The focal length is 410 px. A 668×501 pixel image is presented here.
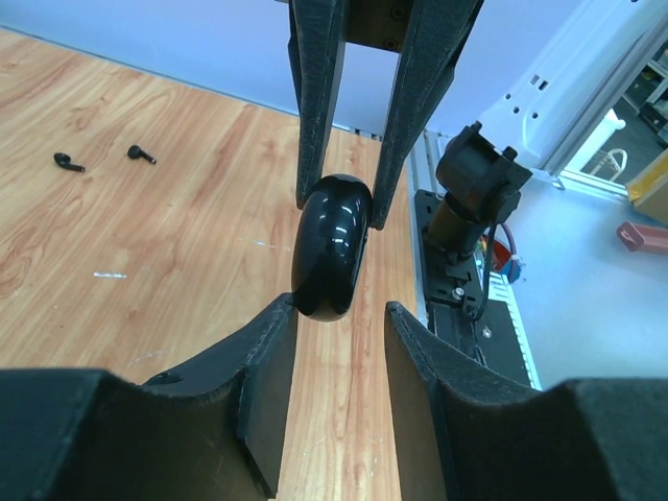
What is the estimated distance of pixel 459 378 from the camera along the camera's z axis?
0.076 m

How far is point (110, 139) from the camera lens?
483mm

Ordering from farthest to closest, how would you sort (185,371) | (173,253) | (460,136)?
(460,136) → (173,253) → (185,371)

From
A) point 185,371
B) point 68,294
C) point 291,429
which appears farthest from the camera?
point 68,294

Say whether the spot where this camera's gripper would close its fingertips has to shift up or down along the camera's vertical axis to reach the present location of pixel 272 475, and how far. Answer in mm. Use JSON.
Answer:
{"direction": "down", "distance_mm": 38}

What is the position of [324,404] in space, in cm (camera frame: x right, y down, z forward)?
(-1.3, 12.3, 33.2)

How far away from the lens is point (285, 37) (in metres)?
0.651

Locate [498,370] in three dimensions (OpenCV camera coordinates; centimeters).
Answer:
(15.6, 11.5, 40.2)

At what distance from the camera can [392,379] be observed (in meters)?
0.115

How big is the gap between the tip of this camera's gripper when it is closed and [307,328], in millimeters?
237

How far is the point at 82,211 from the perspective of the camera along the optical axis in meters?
0.398

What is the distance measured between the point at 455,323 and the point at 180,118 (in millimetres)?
445

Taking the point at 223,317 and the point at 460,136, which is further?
the point at 460,136

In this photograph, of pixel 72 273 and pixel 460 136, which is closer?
pixel 72 273

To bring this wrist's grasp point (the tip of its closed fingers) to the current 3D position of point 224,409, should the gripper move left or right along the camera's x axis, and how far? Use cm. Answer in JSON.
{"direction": "left", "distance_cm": 1.7}

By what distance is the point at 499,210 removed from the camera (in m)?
0.416

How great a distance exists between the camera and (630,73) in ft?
2.029

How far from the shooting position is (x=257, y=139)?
57.1cm

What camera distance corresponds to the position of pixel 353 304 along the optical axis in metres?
0.414

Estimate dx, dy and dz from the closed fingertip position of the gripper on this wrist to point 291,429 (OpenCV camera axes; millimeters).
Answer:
(-37, 116, 162)

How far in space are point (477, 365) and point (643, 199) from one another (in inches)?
33.37

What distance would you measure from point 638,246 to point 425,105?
68.6 cm

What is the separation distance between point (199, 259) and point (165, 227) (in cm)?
5.5

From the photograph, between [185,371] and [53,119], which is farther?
[53,119]

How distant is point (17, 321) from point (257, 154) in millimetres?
329

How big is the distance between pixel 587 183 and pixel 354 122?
1.517ft

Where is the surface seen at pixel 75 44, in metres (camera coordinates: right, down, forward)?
(-0.446, -0.353, 0.677)
